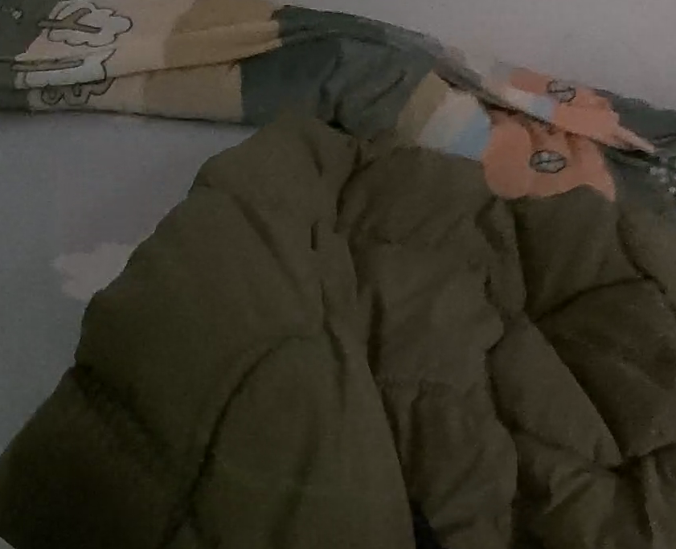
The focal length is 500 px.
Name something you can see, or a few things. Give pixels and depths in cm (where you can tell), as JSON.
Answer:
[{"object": "olive-green padded jacket", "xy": [415, 362]}, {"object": "patterned quilt", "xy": [101, 48], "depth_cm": 49.4}]

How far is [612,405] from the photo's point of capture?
6.53 inches

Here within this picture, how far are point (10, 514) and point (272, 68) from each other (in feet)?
1.697

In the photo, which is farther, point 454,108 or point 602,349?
point 454,108

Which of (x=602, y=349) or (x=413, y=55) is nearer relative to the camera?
(x=602, y=349)

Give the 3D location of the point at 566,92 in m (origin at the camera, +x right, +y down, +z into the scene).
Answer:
(0.324, -0.275, 0.624)

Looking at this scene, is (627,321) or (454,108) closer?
(627,321)

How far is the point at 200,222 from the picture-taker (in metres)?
0.143

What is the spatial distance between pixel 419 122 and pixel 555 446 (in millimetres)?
431

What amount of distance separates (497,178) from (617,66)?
25.07 inches

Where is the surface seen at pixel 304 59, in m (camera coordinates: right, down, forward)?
(-0.032, -0.240, 0.512)

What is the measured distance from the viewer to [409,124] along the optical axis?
520 millimetres

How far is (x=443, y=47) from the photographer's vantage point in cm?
61.2

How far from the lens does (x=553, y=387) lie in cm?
16.1

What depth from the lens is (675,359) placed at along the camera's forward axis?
188mm

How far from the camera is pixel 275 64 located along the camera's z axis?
51.0 cm

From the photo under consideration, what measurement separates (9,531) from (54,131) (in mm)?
524

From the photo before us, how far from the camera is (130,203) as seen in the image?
37.5cm
